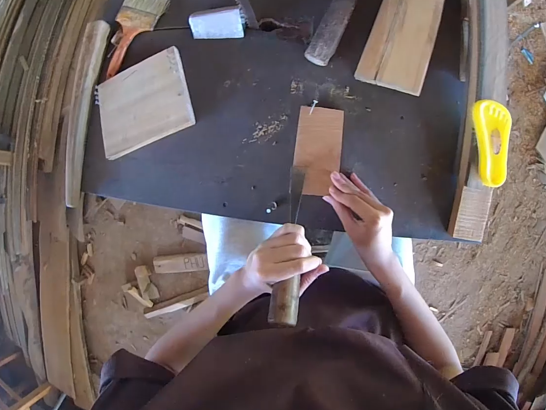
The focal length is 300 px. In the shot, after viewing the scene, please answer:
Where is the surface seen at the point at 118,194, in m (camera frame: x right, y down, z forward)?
(-0.286, -0.015, 0.500)

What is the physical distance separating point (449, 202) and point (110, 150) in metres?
0.586

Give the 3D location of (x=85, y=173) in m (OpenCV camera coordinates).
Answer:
(-0.378, -0.054, 0.514)

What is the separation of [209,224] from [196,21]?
1.142 feet

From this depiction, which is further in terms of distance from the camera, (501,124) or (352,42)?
(352,42)

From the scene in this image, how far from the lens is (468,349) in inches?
44.63

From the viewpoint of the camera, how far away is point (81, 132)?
1.518 feet

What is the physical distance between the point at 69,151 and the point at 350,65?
53.1 cm

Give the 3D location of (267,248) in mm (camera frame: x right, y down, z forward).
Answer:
(-7, 52, 359)

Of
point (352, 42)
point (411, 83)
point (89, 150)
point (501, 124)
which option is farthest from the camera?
point (89, 150)

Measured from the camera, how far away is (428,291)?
1162mm

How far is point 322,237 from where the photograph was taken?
803 mm

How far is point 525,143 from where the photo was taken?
1096mm

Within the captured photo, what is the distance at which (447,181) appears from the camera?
17.19 inches

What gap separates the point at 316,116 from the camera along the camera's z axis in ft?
1.408

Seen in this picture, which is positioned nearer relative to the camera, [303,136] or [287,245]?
[287,245]

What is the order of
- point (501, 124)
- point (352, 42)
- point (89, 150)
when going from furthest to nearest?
point (89, 150) > point (352, 42) > point (501, 124)

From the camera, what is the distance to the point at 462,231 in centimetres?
41.1

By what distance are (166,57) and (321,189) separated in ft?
1.073

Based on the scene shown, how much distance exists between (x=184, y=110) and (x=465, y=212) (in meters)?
0.477

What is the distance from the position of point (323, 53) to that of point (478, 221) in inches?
14.51

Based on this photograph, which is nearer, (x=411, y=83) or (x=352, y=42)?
(x=411, y=83)

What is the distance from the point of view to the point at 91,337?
4.268 feet
